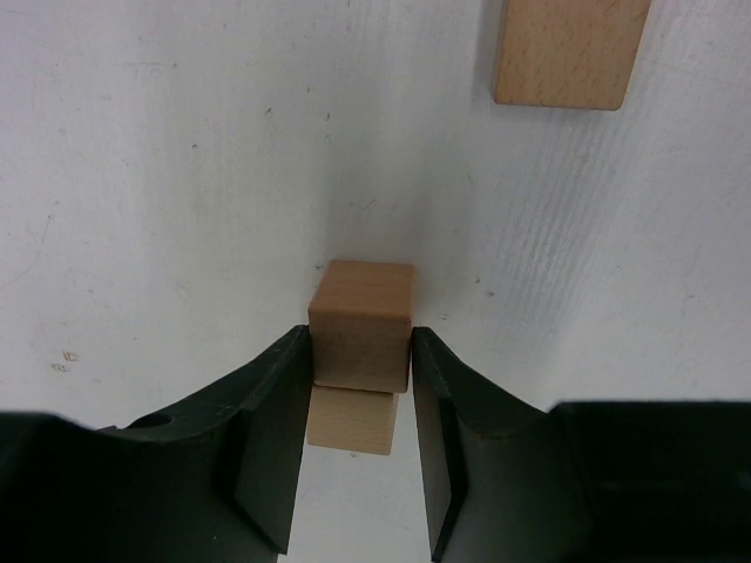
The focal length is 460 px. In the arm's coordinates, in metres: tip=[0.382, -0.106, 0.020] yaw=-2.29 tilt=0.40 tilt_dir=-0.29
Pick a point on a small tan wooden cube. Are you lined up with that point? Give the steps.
Small tan wooden cube: pixel (360, 305)
Where the gripper would land: (357, 360)
Gap right in the picture ≈ 0.003 m
Gap up in the picture ≈ 0.024 m
Picture right, in the arm's axes = (cos(yaw), sin(yaw)) = (cos(-2.29), sin(-2.29)) = (-0.659, -0.752)
Picture up, in the arm's axes = (-sin(yaw), cos(yaw)) = (0.752, -0.659)
Move = gap right × picture right + gap up × picture up = 0.003 × (-0.659, -0.752) + 0.024 × (0.752, -0.659) = (0.016, -0.018) m
Goal = tip + move = (0.382, -0.106) + (0.016, -0.018) = (0.398, -0.124) m
Distance to move = √(0.016² + (-0.018)²) = 0.024 m
Lined up (within 0.02 m)? 0.024 ≥ 0.02, so no
